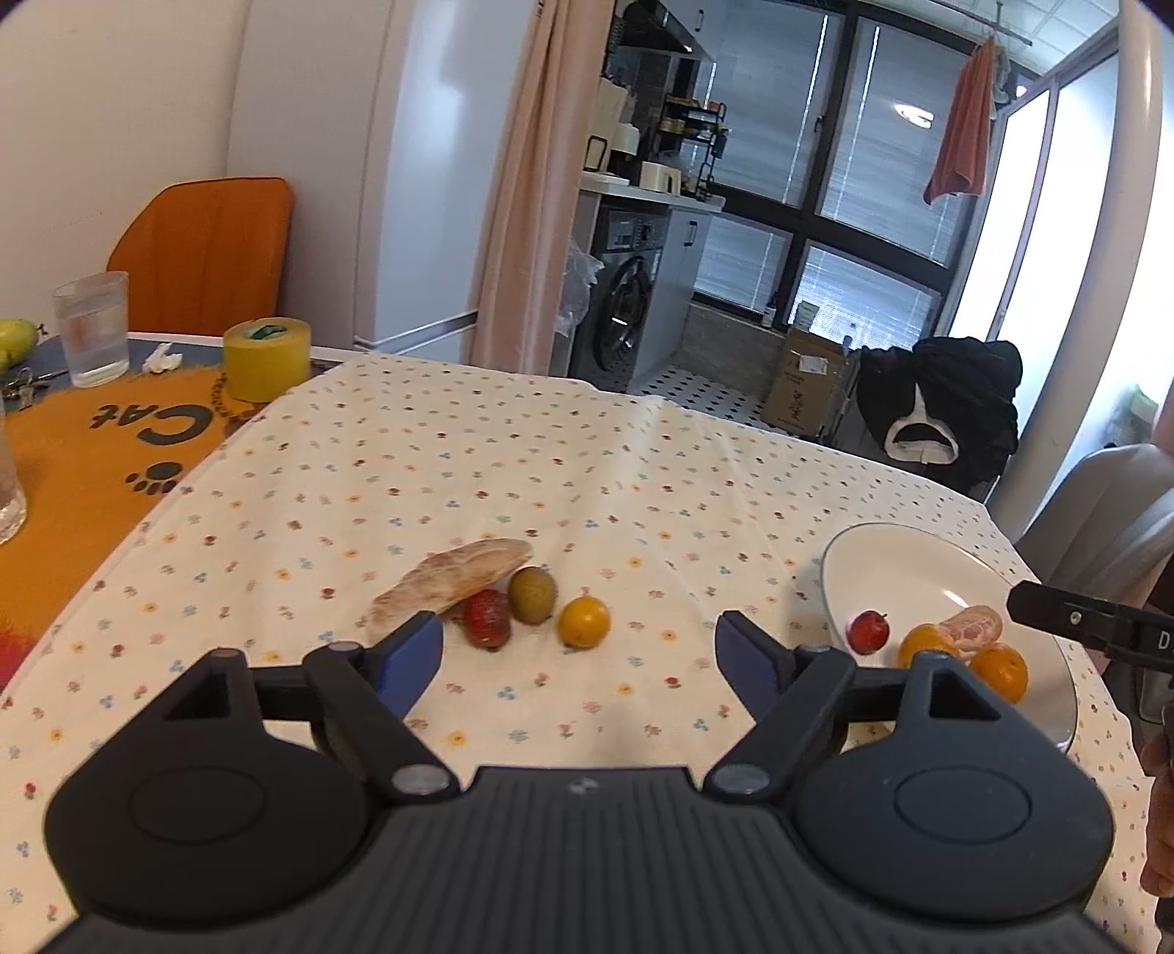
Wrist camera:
Should the camera pan left to bring the plate at (907, 574) to the centre of the shot?
[1] yes
[2] no
[2] no
Is the part of the plate at (907, 574) lost if only the right half of the frame is kept?
[1] yes
[2] no
[2] no
